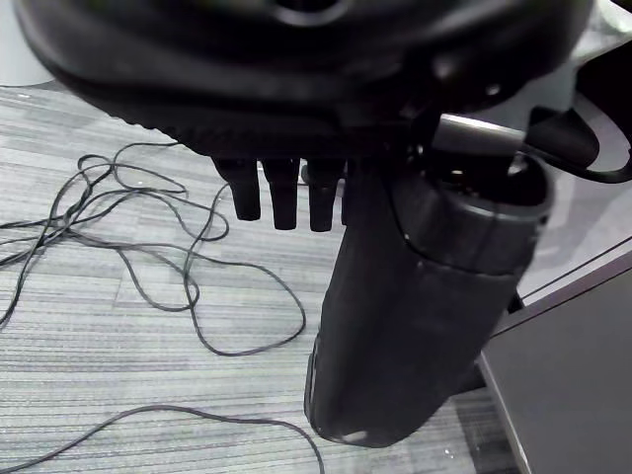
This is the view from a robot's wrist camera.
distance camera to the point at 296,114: 53mm
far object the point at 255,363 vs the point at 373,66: The point at 255,363
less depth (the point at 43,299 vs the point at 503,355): The point at 503,355
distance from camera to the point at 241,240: 830mm
